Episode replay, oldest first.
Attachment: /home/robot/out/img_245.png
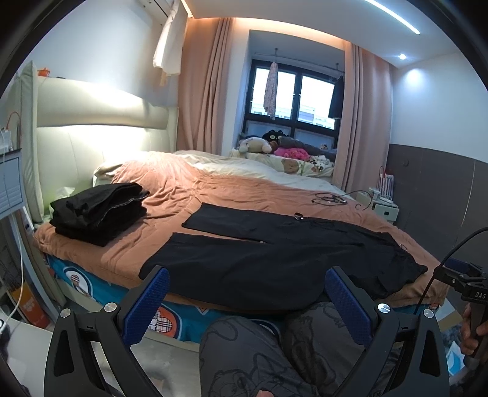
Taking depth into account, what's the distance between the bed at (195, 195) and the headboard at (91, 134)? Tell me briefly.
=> Approximately 27.7 inches.
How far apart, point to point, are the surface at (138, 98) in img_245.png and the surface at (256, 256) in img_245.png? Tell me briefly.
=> Around 56.0 inches.
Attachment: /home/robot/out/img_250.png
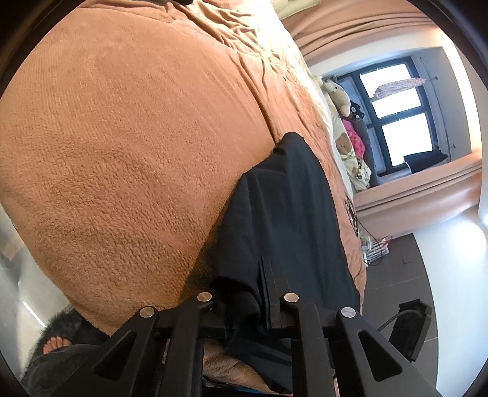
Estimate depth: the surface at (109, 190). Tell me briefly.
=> Roughly 2.8 inches.
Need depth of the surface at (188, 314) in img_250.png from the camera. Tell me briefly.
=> Estimated at 2.5 inches.
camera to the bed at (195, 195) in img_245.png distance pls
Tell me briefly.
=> Approximately 34.9 inches.
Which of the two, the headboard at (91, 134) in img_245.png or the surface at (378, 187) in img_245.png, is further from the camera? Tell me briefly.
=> The more distant is the surface at (378, 187) in img_245.png.
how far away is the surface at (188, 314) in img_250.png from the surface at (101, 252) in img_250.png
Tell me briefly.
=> 1.8 inches
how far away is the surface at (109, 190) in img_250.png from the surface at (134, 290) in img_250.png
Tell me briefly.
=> Approximately 1.9 inches.
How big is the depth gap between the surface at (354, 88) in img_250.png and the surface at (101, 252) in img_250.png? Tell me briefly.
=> The surface at (354, 88) in img_250.png is 60.6 inches farther back.
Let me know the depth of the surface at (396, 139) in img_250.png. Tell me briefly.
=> Approximately 67.2 inches.
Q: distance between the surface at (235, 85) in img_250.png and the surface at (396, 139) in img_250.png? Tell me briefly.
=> Looks like 102.7 inches.
